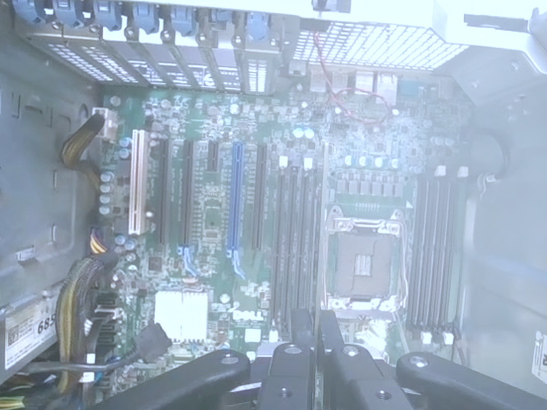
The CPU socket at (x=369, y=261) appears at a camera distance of 350 mm.
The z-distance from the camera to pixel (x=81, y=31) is 223 mm.
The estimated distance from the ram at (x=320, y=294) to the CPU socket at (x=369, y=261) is 53 mm.
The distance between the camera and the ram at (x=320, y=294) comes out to 347 mm.
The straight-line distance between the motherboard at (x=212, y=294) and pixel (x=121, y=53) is 204 mm.
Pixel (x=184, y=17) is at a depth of 213 mm.
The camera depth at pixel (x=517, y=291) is 286 mm.
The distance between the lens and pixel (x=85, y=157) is 314 mm.
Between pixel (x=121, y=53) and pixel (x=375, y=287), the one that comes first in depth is pixel (x=121, y=53).
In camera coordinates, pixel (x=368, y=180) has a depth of 346 mm.
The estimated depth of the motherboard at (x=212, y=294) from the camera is 345 mm.
